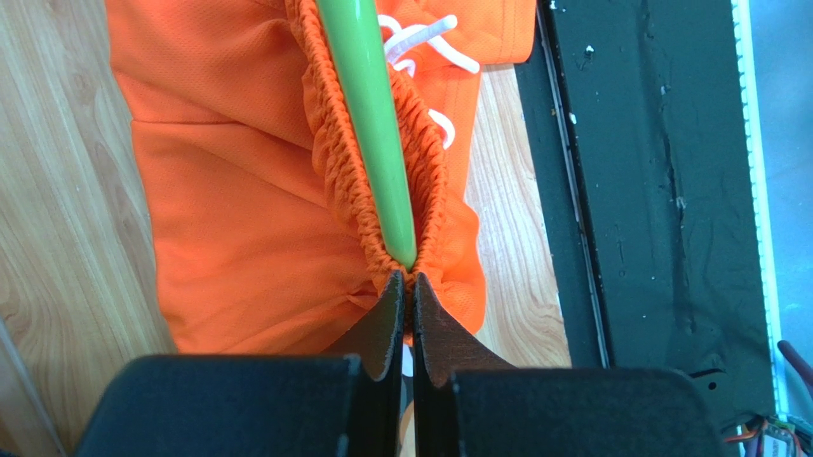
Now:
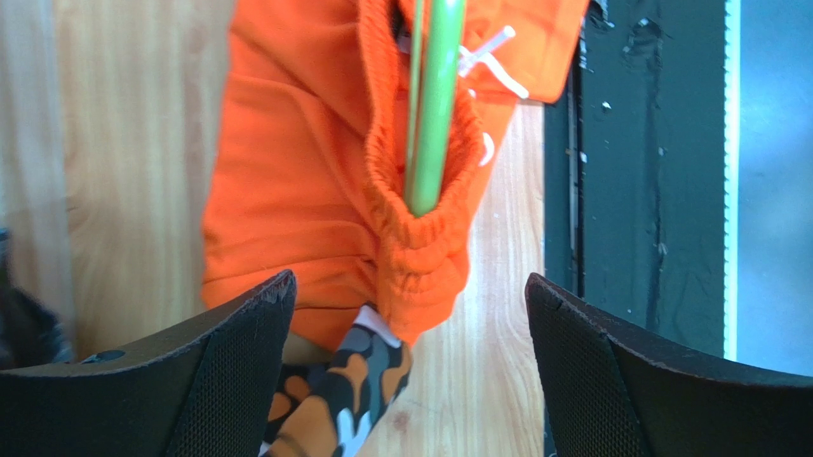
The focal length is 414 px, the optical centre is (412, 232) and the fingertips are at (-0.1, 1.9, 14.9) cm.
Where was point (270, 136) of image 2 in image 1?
[205, 181]
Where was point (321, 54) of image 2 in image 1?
[233, 76]
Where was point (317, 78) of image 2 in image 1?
[237, 104]
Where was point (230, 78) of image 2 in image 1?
[135, 127]
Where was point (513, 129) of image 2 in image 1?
[484, 104]
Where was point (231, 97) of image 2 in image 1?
[143, 149]
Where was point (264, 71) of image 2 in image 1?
[171, 111]
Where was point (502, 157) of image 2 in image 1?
[478, 140]
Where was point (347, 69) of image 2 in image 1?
[270, 83]
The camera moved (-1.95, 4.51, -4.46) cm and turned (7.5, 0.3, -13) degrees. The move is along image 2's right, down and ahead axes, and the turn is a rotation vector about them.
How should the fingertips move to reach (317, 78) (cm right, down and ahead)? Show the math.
Same point in image 1: (237, 104)
Lens distortion: small
Corrected for the turn = (237, 104) rotated by (-7.5, -0.3, 13) degrees = (267, 126)
Shift in x = 267 - 317 = -50 px
Pixels from centre = 267 - 412 = -145 px
Depth = (focal length × move right - pixels from centre × move ahead) / shift = (414 × (-1.95) - (-145) × (-4.46)) / (-50) = (-807.3 - 646.7) / (-50) = -1454 / (-50) = 29.1 cm
Right of the camera = (x - centre x) × depth / focal length = (317 - 412) × 29.1 / 414 = -6.7 cm
Down from the camera = (y - centre y) × depth / focal length = (78 - 232) × 29.1 / 414 = -10.8 cm
From the fingertips = (right, down, depth) - fingertips = (-6.7, -10.8, 29.1) - (-0.1, 1.9, 14.9) = (-6.6, -12.7, 14.2) cm
Between the fingers? no
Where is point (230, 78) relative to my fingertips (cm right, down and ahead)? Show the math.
Same point in image 1: (135, 127)
Lens distortion: small
Corrected for the turn = (135, 127) rotated by (-7.5, -0.3, 13) degrees = (165, 125)
Shift in x = 165 - 230 = -65 px
Pixels from centre = 165 - 412 = -247 px
Depth = (focal length × move right - pixels from centre × move ahead) / shift = (414 × (-1.95) - (-247) × (-4.46)) / (-65) = (-807.3 - 1101.62) / (-65) = -1908.92 / (-65) = 29.4 cm
Right of the camera ≈ -13.0 cm
Down from the camera ≈ -11.1 cm
From the fingertips = (right, down, depth) - fingertips = (-13.0, -11.1, 29.4) - (-0.1, 1.9, 14.9) = (-12.9, -13.0, 14.5) cm
Between the fingers? no
